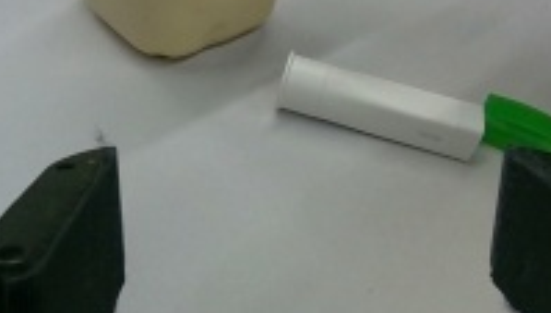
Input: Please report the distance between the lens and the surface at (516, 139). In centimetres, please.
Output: 27.2
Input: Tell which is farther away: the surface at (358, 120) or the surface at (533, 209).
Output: surface at (358, 120)
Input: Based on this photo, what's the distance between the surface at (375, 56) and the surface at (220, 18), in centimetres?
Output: 8.8
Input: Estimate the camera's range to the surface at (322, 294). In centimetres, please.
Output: 21.3
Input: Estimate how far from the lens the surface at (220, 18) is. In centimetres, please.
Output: 27.9
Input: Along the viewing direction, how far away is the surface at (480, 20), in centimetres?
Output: 35.5
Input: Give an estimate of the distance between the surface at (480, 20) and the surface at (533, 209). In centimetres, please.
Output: 28.9
